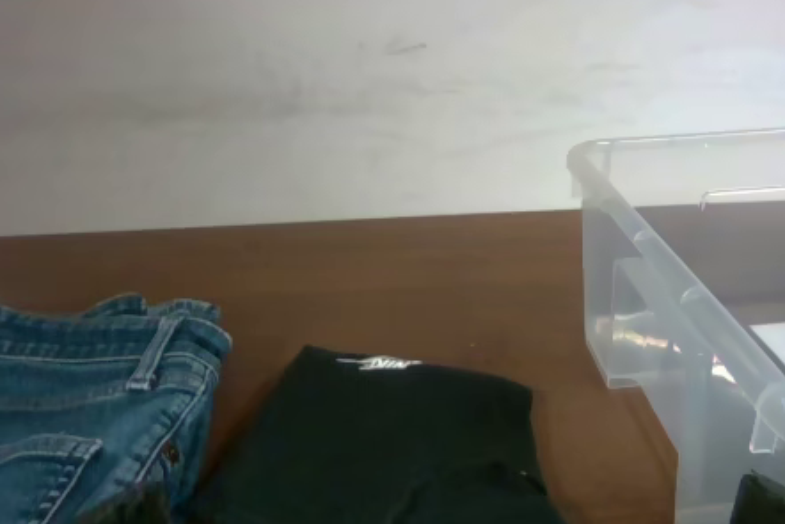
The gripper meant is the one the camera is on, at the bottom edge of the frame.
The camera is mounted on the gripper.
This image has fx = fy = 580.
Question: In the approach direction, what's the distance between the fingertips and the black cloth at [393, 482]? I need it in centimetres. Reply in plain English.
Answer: The forward distance from the fingertips along the approach axis to the black cloth at [393, 482] is 13.9 centimetres.

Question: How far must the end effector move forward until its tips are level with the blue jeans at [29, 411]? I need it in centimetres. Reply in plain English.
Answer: Looking down the gripper's axis, the fingertips are behind the blue jeans at [29, 411] by 19.3 centimetres.

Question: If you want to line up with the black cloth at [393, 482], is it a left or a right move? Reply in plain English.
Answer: To line up with the black cloth at [393, 482], the gripper must shift left.

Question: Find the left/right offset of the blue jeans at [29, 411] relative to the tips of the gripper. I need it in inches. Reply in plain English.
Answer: The side-to-side move that centers the gripper on the blue jeans at [29, 411] is 9.6 inches to the left.

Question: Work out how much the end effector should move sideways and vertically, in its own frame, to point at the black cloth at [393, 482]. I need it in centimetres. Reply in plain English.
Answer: The alignment correction needed for the black cloth at [393, 482] in the gripper frame is 3.0 centimetres to the left and 12.5 centimetres down.

